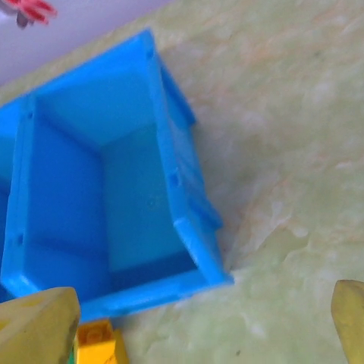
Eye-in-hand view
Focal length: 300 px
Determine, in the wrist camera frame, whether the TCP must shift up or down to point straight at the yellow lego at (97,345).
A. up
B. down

B.

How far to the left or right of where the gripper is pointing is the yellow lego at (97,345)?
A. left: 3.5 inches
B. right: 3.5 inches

A.

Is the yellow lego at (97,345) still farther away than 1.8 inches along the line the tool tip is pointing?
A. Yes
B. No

A.

